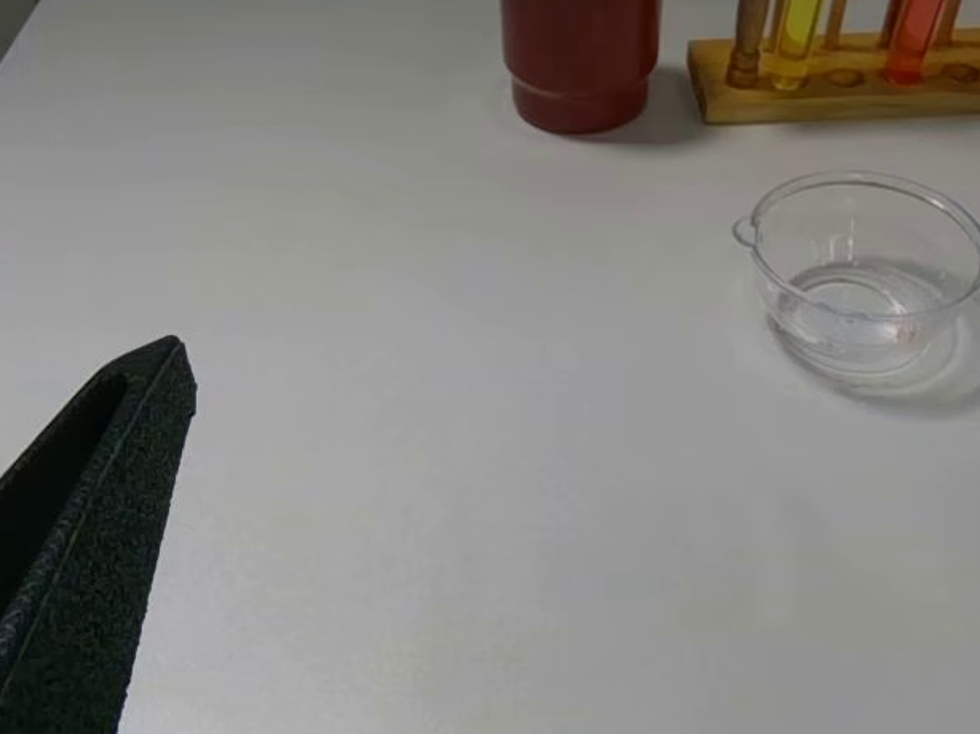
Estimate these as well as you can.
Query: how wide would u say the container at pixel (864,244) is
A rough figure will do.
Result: 87 mm
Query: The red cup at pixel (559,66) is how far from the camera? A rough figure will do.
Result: 487 mm
